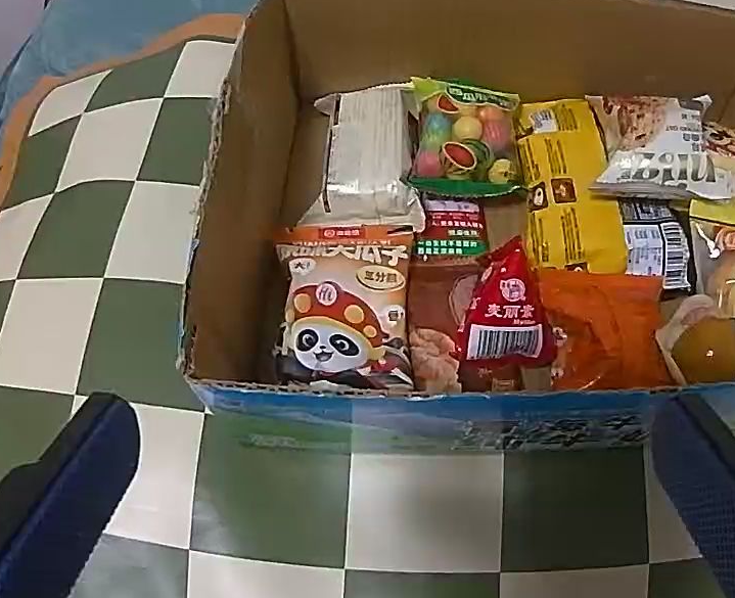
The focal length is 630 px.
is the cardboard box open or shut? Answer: It's open at the top, with its contents visible.
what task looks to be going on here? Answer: Probably picking packaged snacks out of a box or packing them into it.
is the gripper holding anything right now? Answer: No, the jaws are spread apart with nothing between their tips.
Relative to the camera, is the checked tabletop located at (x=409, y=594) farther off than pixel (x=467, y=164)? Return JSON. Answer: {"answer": false}
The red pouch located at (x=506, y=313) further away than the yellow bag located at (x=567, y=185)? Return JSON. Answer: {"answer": false}
